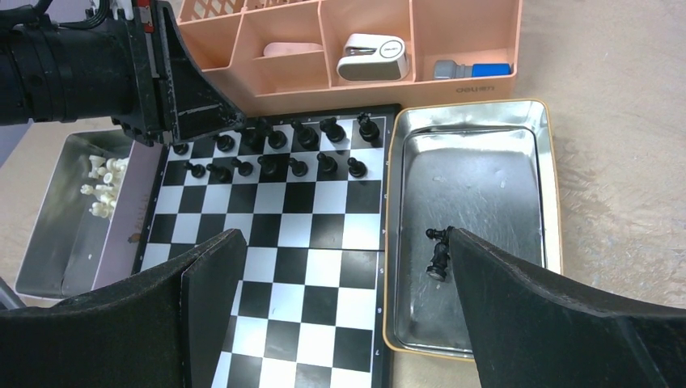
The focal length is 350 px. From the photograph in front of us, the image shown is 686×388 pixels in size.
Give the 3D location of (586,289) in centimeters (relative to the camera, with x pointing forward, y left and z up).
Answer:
(8.2, -5.6, -2.1)

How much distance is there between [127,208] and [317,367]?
25.9cm

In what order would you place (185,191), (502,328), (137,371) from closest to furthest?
(137,371)
(502,328)
(185,191)

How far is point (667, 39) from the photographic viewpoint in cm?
29.5

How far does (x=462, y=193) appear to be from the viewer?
0.995 feet

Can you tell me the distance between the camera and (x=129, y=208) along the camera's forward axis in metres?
0.37

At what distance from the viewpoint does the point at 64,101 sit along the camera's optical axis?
21.4 cm

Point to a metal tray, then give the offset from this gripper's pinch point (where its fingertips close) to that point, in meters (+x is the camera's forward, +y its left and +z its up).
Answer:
(485, 162), offset (0.155, -0.120, 0.048)

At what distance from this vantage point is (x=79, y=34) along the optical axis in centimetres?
21.8

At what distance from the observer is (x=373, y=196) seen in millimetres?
313

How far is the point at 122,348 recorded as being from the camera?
7.0 centimetres

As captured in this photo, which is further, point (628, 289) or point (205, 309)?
point (628, 289)

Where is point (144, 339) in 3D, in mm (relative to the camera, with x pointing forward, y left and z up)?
(78, 46, -31)

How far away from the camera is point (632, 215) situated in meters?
0.26

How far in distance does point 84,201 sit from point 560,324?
0.52 m

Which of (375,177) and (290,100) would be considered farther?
(290,100)

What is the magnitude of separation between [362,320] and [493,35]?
0.28 m

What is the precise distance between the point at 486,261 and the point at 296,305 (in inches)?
8.85
